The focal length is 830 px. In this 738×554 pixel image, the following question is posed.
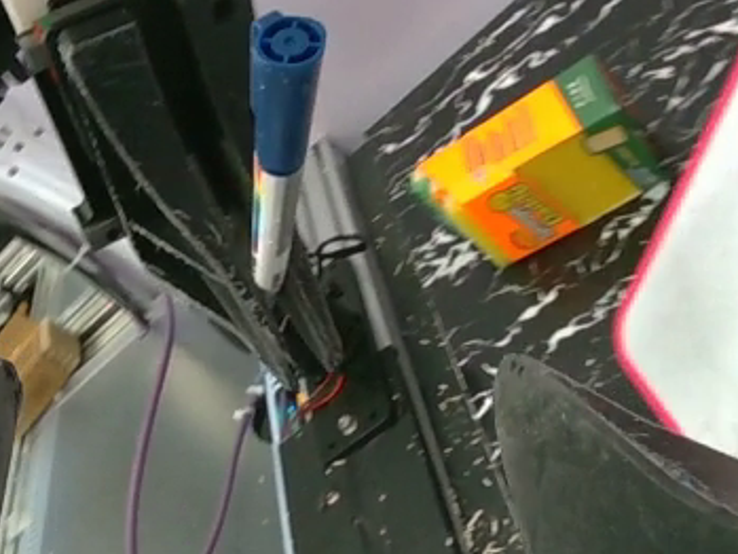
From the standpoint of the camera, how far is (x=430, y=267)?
66.7cm

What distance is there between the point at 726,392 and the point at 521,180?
199 millimetres

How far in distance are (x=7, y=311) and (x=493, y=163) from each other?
1.092 meters

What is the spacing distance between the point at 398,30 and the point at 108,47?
2.149 feet

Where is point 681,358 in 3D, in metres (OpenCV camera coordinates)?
(0.154, 0.040, 0.433)

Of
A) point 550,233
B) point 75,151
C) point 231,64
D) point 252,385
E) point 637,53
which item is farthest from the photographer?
point 252,385

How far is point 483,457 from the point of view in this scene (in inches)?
21.15

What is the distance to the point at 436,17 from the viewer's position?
0.839 m

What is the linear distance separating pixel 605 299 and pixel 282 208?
1.253 feet

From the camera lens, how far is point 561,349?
0.537 m

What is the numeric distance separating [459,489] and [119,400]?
49.6 cm

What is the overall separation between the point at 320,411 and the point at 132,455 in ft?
0.905

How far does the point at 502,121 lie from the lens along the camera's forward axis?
576 mm

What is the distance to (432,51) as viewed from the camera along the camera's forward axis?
85.9 centimetres

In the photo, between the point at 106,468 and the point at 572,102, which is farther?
the point at 106,468

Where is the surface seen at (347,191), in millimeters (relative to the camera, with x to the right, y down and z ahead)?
(-22, -85, 823)

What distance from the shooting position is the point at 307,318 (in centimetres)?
26.2

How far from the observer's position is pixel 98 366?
0.984 meters

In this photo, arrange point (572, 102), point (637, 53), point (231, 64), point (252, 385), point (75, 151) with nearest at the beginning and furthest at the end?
point (231, 64)
point (75, 151)
point (572, 102)
point (637, 53)
point (252, 385)

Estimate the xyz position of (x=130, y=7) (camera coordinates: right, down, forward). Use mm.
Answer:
(-67, -76, 227)

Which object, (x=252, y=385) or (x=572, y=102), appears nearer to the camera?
(x=572, y=102)

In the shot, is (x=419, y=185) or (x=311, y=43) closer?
(x=311, y=43)

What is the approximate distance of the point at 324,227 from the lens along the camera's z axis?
0.801 meters
